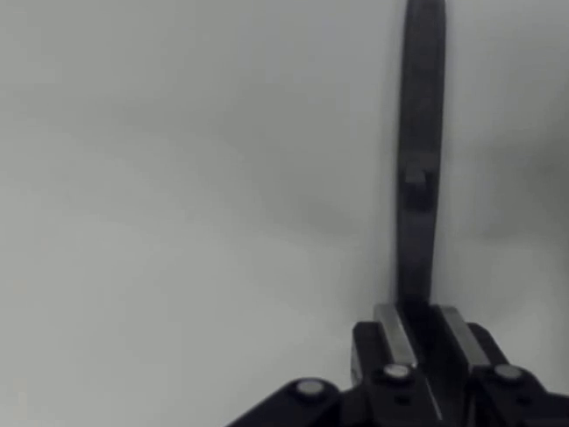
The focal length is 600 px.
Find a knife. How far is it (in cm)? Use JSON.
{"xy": [422, 115], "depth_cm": 15.9}
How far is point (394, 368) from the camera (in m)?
0.125
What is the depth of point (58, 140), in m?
0.166
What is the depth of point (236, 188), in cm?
16.7
